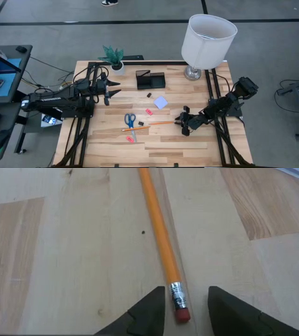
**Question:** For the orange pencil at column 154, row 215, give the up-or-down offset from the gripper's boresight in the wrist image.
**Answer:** up: 3 cm

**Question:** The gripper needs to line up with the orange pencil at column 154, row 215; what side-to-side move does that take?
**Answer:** left: 2 cm

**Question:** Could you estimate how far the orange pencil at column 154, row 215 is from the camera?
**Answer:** 14 cm

